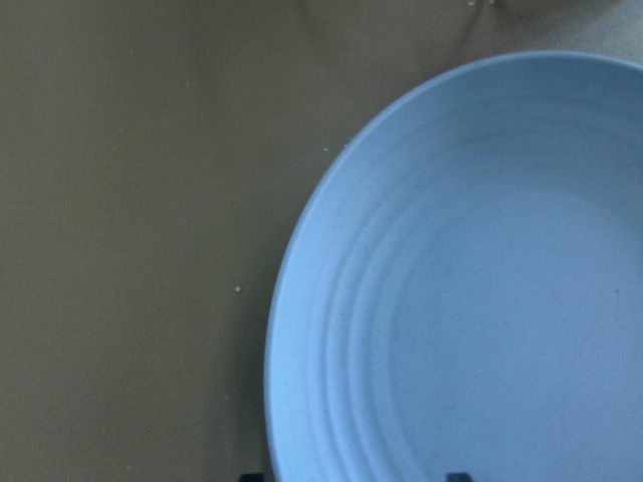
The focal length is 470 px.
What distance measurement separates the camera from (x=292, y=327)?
0.148 metres

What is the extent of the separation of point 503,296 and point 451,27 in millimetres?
116

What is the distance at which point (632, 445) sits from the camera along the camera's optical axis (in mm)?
176

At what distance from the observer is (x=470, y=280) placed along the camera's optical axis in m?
0.179

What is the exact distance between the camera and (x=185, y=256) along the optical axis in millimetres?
169

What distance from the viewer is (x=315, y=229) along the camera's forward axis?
0.498ft

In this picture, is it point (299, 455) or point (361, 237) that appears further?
point (361, 237)

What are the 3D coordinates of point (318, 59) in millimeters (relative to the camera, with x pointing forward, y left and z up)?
(190, 1, 75)

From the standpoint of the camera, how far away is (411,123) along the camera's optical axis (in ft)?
0.537

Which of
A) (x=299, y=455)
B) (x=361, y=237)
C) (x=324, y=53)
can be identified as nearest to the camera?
(x=299, y=455)

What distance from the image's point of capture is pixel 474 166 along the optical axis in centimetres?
18.3

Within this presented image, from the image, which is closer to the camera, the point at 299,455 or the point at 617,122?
the point at 299,455

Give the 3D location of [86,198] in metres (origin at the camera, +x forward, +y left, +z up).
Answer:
(0.167, 0.084, 0.016)

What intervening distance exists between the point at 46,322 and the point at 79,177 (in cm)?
5.2

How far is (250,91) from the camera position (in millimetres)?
183

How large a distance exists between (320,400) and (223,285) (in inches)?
2.08

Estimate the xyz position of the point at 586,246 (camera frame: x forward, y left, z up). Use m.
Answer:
(0.188, -0.106, -0.001)

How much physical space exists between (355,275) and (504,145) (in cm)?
8.1

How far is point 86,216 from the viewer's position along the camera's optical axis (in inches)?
6.55

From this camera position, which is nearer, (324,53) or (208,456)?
(208,456)

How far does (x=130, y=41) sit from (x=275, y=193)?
0.267 feet

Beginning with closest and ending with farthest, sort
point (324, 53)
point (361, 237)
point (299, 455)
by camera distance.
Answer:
point (299, 455) < point (361, 237) < point (324, 53)

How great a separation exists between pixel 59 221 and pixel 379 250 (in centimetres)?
11.4
